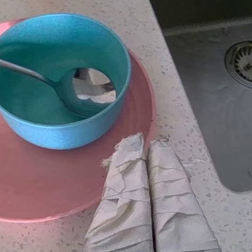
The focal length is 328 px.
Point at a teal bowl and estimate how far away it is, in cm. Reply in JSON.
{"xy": [54, 127], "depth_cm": 24.1}
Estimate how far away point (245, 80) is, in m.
0.62
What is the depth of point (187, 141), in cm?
30.3
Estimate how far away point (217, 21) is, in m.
0.66
